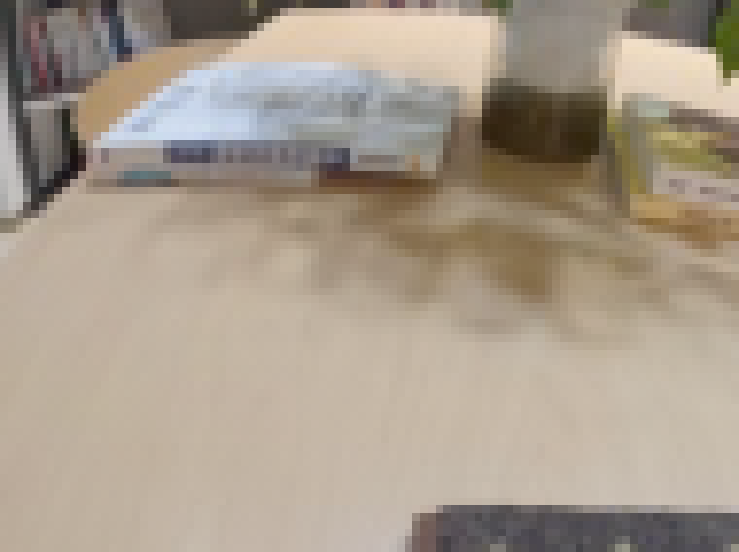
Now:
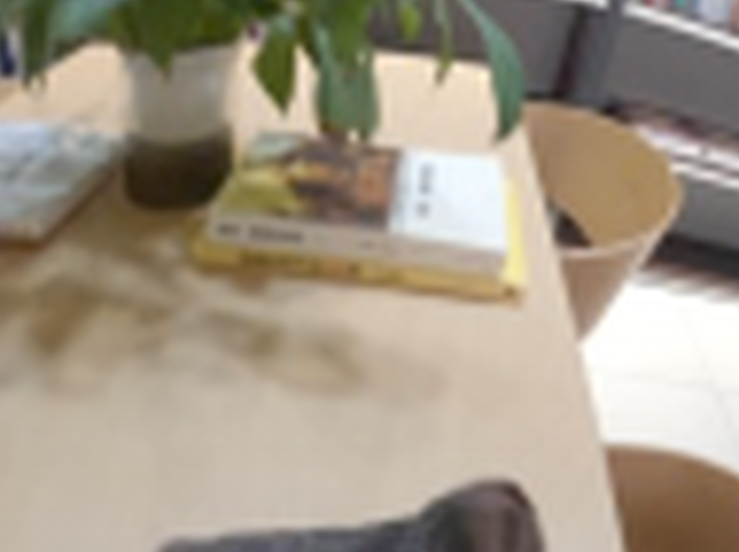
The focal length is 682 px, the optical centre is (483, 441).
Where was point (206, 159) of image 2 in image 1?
[589, 114]
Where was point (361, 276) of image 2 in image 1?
out of view
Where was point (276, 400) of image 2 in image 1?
out of view
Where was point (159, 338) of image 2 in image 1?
[655, 289]
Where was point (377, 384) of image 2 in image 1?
out of view
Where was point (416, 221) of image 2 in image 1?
out of view
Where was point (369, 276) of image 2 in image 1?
out of view
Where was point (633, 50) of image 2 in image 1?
out of view
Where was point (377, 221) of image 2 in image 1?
out of view
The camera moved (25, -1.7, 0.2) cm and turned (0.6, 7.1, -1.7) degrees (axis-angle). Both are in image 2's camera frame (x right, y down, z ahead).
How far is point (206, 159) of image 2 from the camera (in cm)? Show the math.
Same point in image 1: (589, 114)
Lens distortion: too large to triangulate
Estimated depth ~ 47.1 cm
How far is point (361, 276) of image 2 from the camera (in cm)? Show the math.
Same point in image 1: out of view, so can't triangulate
Estimated depth ~ 44.8 cm
